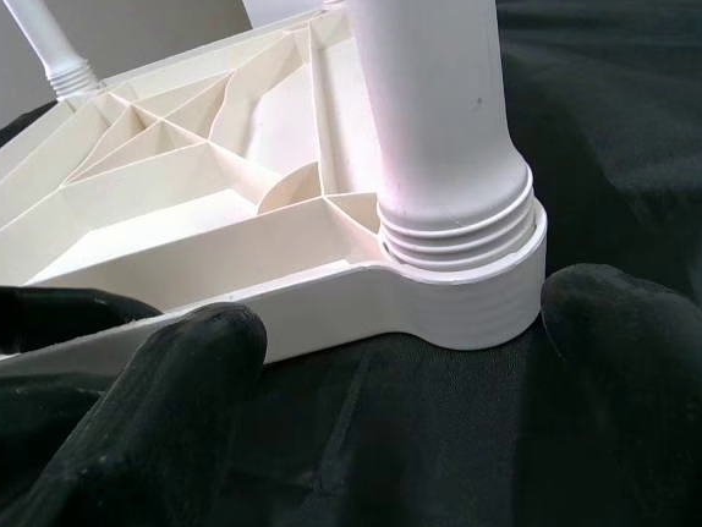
Work out whether point (651, 388) or point (58, 296) is the more distant one. Answer in a sentence. Point (58, 296) is the more distant one.
what depth is point (163, 347) at
Answer in a sentence. It's roughly 7.5 cm from the lens.
what's the real distance point (651, 388) to point (163, 347)
Tell me briefly. approx 7.1 cm
